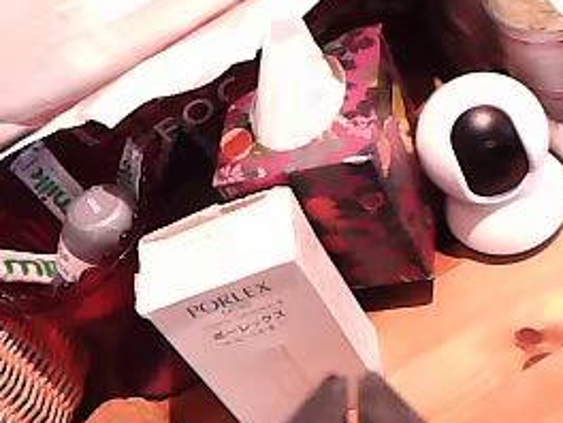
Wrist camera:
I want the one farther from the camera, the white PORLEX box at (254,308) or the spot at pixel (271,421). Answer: The spot at pixel (271,421)
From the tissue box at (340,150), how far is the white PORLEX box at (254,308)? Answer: 9.5 centimeters
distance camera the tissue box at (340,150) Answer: 51.2 centimeters
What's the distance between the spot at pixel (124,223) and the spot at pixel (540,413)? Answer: 27.2 centimeters
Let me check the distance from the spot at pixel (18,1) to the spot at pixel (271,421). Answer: 36.6 centimeters
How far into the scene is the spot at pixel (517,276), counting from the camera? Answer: 61.2 centimeters
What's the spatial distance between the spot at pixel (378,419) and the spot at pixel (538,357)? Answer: 48.0 centimeters
